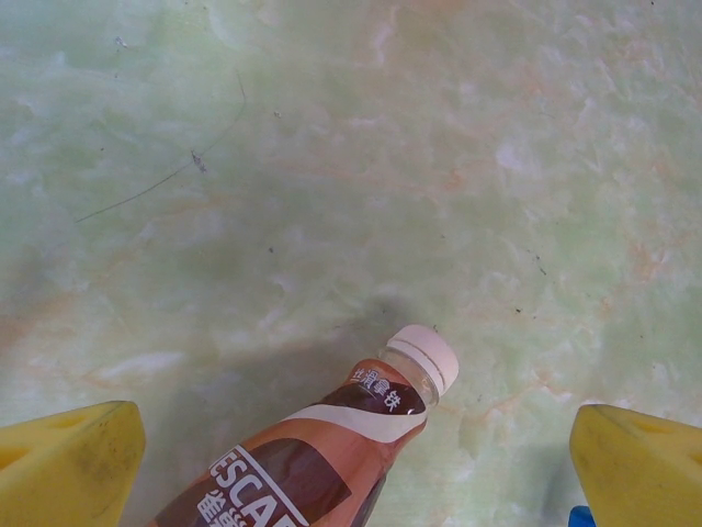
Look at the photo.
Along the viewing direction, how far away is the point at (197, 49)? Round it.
Its depth is about 8 inches.

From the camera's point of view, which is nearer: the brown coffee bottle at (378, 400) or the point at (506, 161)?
Looks like the brown coffee bottle at (378, 400).

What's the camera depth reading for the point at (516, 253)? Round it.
The depth is 10 inches.

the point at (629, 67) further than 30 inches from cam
No.

